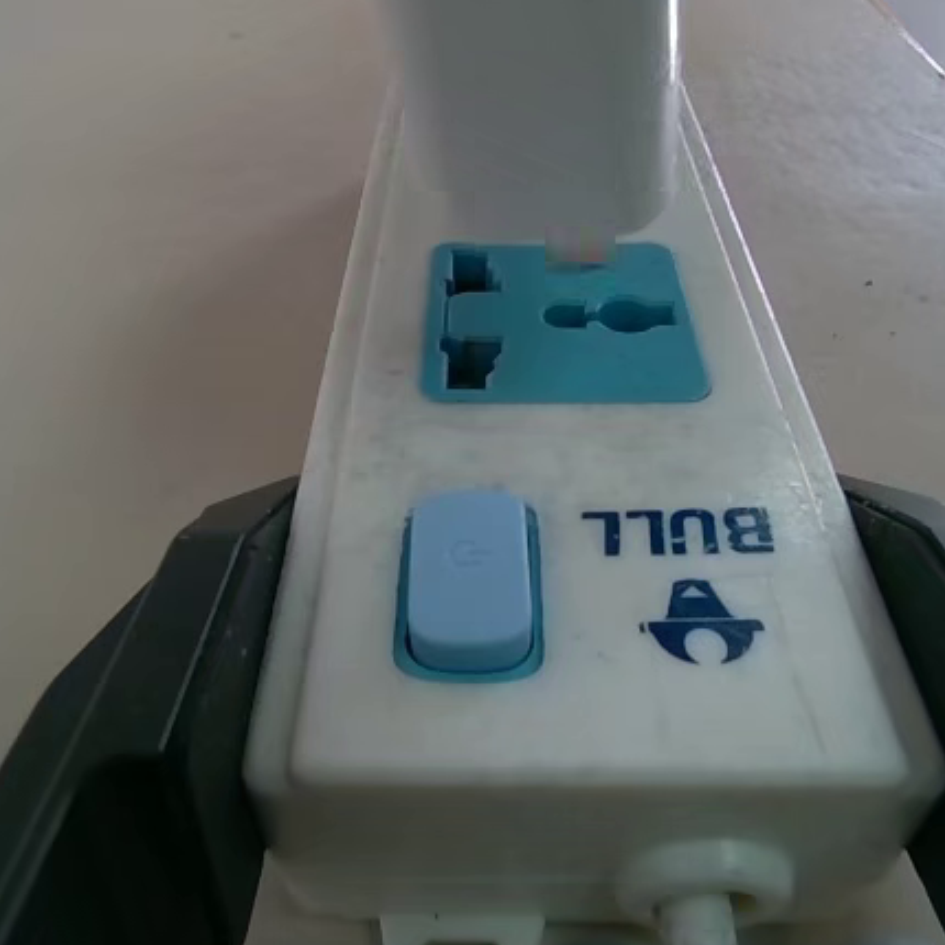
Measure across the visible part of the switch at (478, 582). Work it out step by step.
Physical span ≈ 1.1 cm
Endpoints: (407, 582), (532, 582)
Span in the image = 532 - 407 = 125 px
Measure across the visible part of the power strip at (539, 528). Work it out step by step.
Physical span ≈ 5.5 cm
Endpoints: (292, 527), (851, 531)
Span in the image = sqrt((851 - 292)^2 + (531 - 527)^2) = 559 px
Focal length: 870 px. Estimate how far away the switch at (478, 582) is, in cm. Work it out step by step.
Distance = focal length * physical span / span in the image = 870 * 1.1 / 125 = 7.7 cm
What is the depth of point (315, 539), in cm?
8.5
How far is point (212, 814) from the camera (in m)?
0.064
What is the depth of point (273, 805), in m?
0.069
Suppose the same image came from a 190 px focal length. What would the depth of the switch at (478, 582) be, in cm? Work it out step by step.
Distance = focal length * physical span / span in the image = 190 * 1.1 / 125 = 1.7 cm
